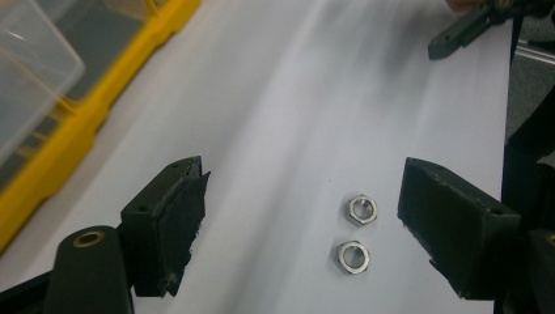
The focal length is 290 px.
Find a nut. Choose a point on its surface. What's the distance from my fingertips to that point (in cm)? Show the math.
Where the fingertips would meet: pixel (301, 176), depth ≈ 11.4 cm
Nut: pixel (363, 202), depth ≈ 21.5 cm
Forward = object depth - fingertip depth = 21.5 - 11.4 = 10.1 cm
Right of the fingertips ≈ 5.5 cm
Down from the fingertips ≈ 2.7 cm
Distance = sqrt(forward^2 + right^2 + down^2) = sqrt(10.1^2 + 5.5^2 + 2.7^2) = 11.8 cm
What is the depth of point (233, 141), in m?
0.246
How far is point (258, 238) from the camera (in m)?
0.212
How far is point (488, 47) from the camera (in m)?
0.294
